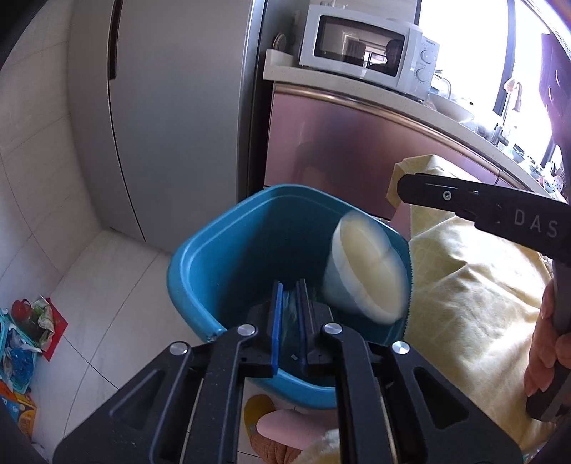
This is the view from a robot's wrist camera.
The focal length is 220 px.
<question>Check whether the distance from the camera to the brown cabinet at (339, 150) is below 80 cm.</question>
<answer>Yes</answer>
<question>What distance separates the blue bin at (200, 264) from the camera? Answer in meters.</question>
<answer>0.190 m</answer>
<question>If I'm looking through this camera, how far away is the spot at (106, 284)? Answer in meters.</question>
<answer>0.740 m</answer>
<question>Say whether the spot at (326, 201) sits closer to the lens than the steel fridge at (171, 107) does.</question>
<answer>Yes</answer>
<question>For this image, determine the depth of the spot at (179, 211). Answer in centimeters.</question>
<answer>71.1 cm</answer>
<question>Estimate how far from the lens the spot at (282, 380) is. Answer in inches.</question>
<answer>4.0 in</answer>
